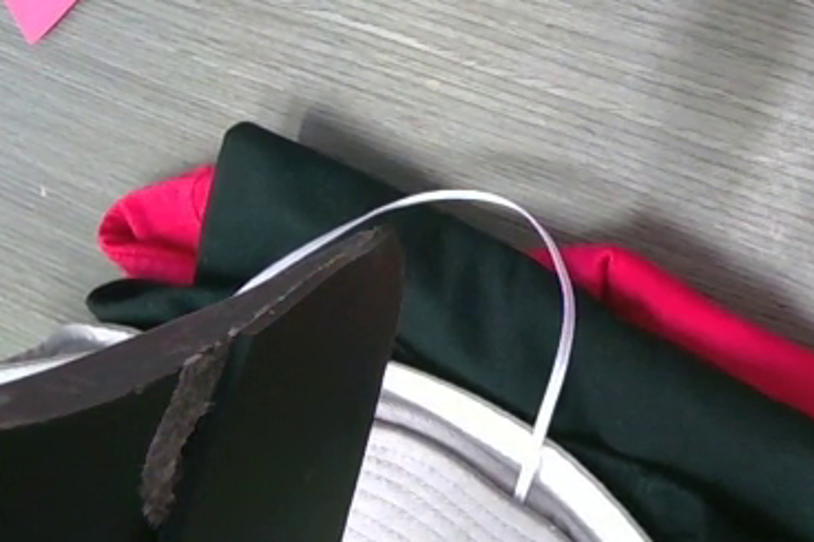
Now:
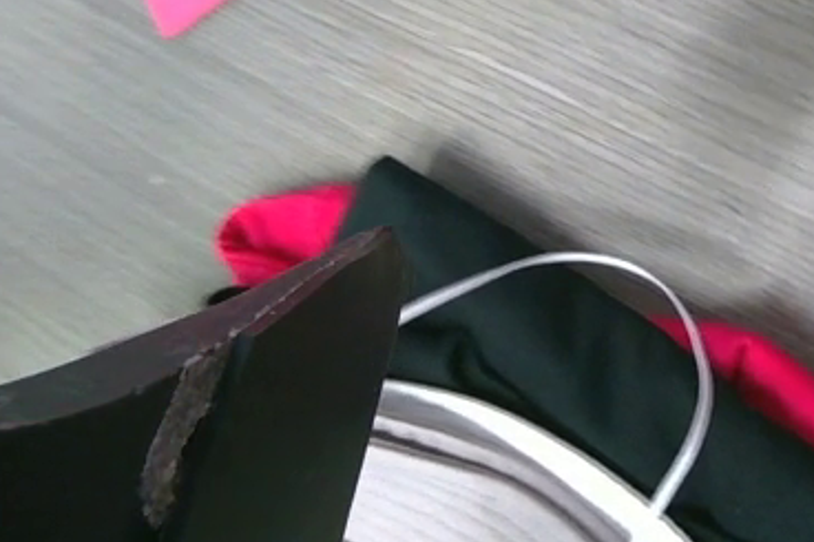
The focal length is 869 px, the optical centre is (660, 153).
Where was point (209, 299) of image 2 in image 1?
[94, 299]
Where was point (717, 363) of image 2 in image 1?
[582, 280]
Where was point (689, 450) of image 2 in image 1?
[559, 369]
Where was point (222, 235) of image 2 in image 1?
[104, 231]
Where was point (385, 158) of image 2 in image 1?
[245, 124]
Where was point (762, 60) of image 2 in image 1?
out of view
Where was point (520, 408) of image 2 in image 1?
[401, 354]
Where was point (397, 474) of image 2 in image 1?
hidden
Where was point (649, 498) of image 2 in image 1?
[532, 426]
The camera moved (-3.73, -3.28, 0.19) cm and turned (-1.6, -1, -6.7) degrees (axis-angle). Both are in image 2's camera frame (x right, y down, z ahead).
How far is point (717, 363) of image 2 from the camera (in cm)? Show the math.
Match in image 1: (582, 280)
Lens distortion: small
With the camera's turn undone = (582, 280) rotated by (1.6, 1, 6.7) degrees = (585, 246)
Disparity in x = 585 − 717 = -132 px
Pixels from centre = 585 − 660 = -75 px
Depth = (focal length × move right − pixels from centre × move ahead) / disparity = (869 × (-3.73) − (-75) × 0.19) / (-132) = (-3241.37 − (-14.25)) / (-132) = -3227.12 / (-132) = 24.4 cm
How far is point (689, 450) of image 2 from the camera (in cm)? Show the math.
Match in image 1: (559, 369)
Lens distortion: small
With the camera's turn undone = (559, 369) rotated by (1.6, 1, 6.7) degrees = (552, 331)
Disparity in x = 552 − 689 = -137 px
Pixels from centre = 552 − 660 = -108 px
Depth = (focal length × move right − pixels from centre × move ahead) / disparity = (869 × (-3.73) − (-108) × 0.19) / (-137) = (-3241.37 − (-20.52)) / (-137) = -3220.85 / (-137) = 23.5 cm
